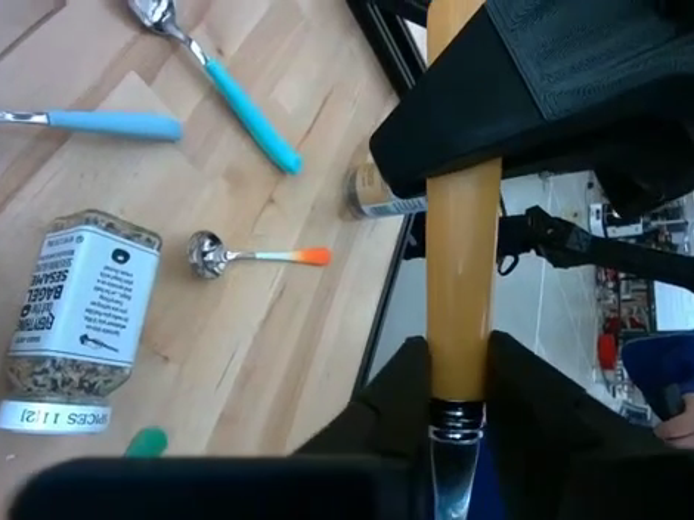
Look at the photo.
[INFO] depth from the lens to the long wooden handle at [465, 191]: 102 millimetres
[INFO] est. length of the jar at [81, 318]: 106 millimetres
